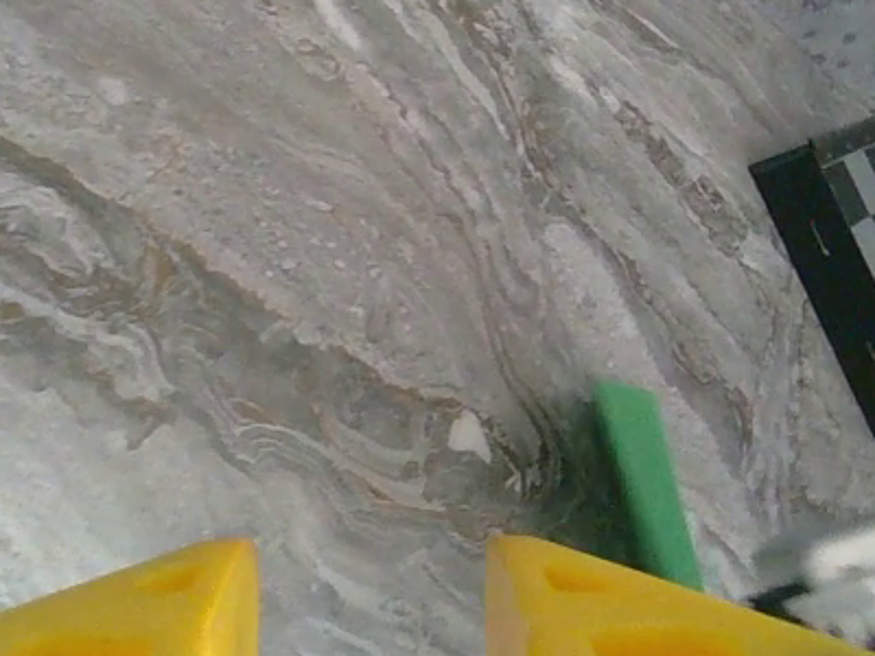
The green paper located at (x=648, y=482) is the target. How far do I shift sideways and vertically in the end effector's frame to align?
right 4.6 inches / down 6.4 inches

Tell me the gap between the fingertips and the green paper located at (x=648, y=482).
about 11.5 inches

